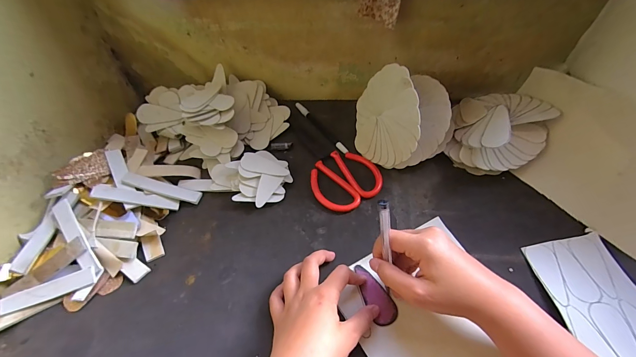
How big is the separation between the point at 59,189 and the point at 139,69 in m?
0.257

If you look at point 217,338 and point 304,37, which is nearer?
point 217,338

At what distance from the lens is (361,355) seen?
0.979ft

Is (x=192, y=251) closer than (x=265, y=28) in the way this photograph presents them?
Yes

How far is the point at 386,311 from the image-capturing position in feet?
1.041

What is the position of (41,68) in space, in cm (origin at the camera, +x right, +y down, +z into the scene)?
(-37.0, -14.7, 38.6)

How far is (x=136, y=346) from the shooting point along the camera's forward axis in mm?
298

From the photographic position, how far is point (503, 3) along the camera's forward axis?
38.6 centimetres

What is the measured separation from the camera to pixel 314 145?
0.472 m

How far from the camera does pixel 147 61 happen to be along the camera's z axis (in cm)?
50.7

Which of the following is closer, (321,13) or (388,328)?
(388,328)

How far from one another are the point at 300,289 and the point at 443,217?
211mm

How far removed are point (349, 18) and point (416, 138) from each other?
20.6cm

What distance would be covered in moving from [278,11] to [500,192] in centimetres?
40.7

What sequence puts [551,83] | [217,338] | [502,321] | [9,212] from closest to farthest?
[502,321] < [217,338] < [9,212] < [551,83]

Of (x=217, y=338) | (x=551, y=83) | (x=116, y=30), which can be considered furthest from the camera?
(x=116, y=30)

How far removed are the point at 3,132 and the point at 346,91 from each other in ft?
1.552

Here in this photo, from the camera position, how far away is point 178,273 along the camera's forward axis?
353 mm

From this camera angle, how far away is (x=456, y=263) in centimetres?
25.8

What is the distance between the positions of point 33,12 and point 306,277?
48.3 cm

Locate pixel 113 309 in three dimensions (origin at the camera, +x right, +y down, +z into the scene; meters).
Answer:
(-0.235, 0.150, 0.331)

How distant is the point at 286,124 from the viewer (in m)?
0.489

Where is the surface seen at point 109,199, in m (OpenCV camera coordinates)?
(-0.277, 0.028, 0.384)
